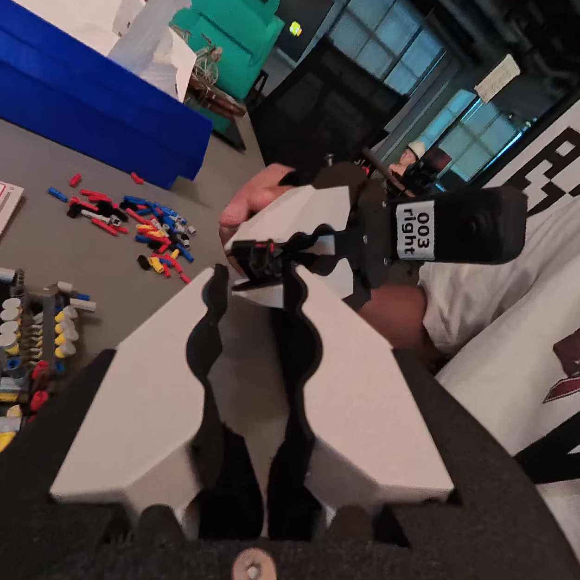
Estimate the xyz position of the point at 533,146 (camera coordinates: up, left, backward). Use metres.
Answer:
(0.254, -0.433, -0.732)

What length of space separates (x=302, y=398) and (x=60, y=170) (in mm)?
378

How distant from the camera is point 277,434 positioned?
0.916ft

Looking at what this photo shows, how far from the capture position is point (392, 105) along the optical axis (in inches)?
47.64

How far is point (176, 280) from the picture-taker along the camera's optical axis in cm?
34.1

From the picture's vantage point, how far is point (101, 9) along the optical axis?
0.45 metres

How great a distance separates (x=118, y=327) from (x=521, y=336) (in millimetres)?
341

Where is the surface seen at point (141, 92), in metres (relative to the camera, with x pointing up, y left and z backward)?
(0.194, 0.149, -0.373)

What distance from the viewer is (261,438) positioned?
0.871ft

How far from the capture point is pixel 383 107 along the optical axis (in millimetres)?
1223

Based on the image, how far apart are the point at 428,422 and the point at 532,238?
0.44 m

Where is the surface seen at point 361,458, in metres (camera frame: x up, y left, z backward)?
(-0.031, -0.013, -0.068)

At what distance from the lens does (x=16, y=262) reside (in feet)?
0.79

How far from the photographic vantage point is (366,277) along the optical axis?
9.94 inches

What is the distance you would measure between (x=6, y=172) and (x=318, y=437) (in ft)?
1.17

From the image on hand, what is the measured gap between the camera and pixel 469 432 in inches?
2.98

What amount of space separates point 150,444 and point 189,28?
1.35 metres
